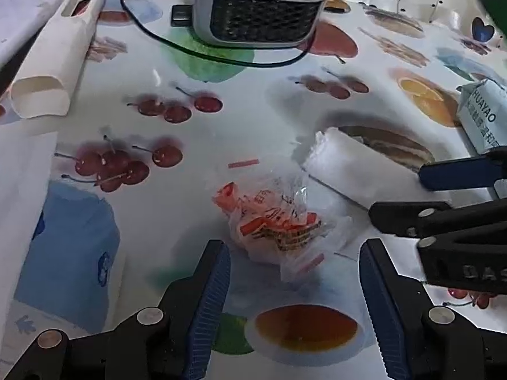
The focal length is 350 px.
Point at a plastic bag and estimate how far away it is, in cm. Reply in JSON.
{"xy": [272, 222], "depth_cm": 16.5}
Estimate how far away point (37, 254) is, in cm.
9.0
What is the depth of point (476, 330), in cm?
6.9
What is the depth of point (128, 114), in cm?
22.9
